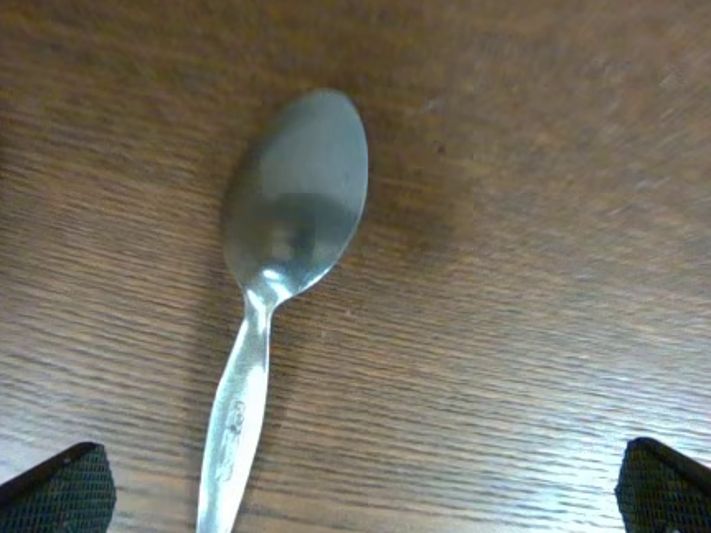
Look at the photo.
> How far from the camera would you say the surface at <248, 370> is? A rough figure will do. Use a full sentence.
From the lens, the surface at <248, 370> is about 0.13 m away.
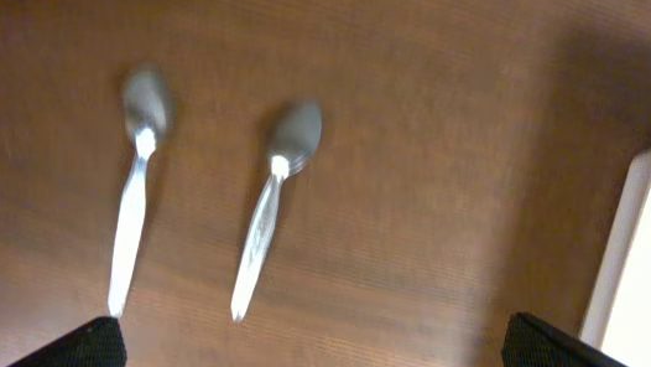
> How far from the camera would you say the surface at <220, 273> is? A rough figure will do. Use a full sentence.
From the lens, the surface at <220, 273> is about 0.23 m away.
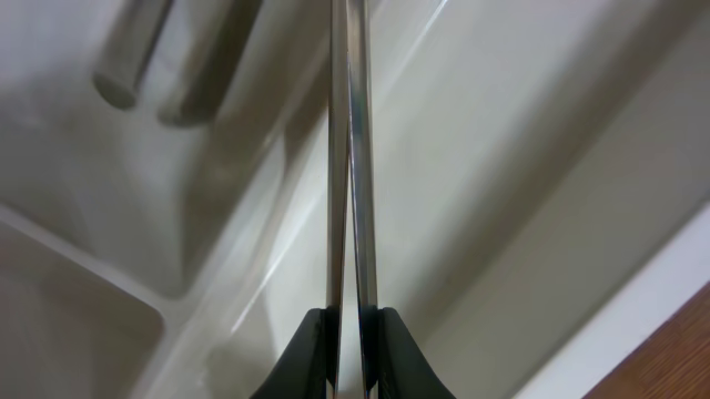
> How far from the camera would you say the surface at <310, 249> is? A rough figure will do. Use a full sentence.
From the lens, the surface at <310, 249> is about 0.15 m away.
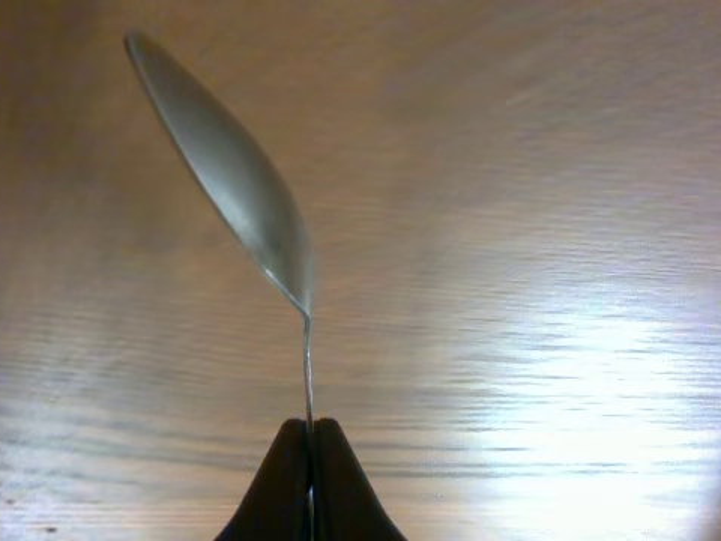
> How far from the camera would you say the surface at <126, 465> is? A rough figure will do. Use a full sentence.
From the lens, the surface at <126, 465> is about 0.14 m away.
